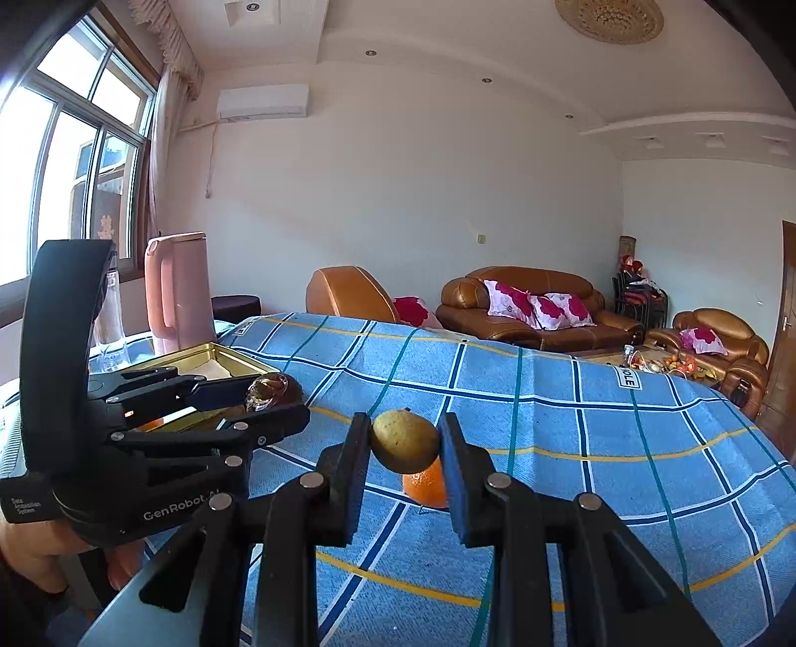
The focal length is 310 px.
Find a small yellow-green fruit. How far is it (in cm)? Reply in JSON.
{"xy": [404, 441], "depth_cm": 10.5}
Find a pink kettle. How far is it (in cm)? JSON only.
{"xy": [175, 261], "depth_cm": 40.0}
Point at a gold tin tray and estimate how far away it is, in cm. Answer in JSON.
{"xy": [186, 360], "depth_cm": 37.4}
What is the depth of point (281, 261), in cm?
236.8
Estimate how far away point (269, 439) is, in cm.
13.7
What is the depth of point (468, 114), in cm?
236.3
